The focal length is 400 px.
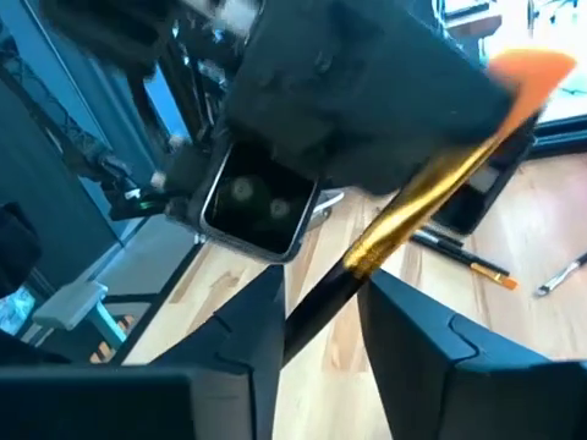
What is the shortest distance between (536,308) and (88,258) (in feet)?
8.778

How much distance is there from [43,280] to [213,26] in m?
2.582

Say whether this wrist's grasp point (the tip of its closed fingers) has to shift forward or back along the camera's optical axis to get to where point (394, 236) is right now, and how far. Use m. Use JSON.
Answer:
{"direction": "back", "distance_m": 0.023}

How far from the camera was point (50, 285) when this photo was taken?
2310 mm

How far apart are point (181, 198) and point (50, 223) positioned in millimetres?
2565

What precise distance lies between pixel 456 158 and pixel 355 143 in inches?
1.82

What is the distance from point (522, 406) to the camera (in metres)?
0.043

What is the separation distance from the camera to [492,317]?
34.4 cm

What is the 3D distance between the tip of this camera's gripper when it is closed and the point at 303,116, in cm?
4.9

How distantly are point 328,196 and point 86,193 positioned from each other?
237.6 centimetres

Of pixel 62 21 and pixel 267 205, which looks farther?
pixel 267 205

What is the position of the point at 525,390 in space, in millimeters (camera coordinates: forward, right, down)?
(43, 25, 18)

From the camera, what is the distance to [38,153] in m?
2.269

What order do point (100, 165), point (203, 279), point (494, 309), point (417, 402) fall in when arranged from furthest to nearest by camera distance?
point (100, 165) > point (203, 279) > point (494, 309) > point (417, 402)

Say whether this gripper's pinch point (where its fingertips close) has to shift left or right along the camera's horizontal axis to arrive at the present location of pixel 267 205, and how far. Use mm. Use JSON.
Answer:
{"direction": "left", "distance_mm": 21}

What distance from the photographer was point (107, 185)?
75.6 centimetres

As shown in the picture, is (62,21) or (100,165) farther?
(100,165)

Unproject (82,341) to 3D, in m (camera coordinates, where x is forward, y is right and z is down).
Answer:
(0.820, -0.438, 0.253)

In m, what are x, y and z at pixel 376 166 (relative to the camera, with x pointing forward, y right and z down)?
(0.132, 0.027, -0.018)

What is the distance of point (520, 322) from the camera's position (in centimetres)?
33.0

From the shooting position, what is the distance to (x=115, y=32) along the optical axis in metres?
0.118

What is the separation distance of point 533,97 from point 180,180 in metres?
0.128

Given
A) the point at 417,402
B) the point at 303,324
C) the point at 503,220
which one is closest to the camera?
the point at 417,402

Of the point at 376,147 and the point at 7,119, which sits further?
the point at 7,119

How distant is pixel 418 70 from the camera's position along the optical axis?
83 mm

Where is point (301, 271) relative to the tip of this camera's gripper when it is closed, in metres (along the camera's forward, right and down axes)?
(0.367, 0.000, 0.045)

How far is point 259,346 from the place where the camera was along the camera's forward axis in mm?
66
